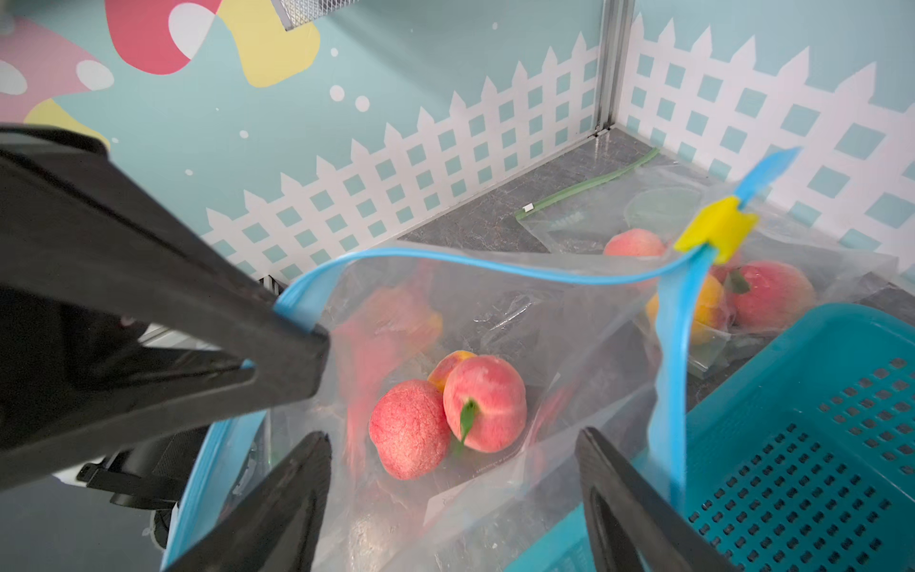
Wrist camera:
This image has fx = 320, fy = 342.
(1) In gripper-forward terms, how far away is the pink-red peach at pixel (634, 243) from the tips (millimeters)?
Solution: 296 millimeters.
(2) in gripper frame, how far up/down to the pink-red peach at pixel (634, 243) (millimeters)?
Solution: Down 49 millimeters.
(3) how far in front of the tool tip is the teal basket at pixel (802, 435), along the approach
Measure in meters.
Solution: 0.139 meters.
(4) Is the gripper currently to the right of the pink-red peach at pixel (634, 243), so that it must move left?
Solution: No.
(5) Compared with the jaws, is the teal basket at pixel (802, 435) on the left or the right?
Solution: Right.
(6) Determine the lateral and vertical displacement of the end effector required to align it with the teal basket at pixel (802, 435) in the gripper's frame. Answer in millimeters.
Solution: Right 316 millimeters; down 161 millimeters.
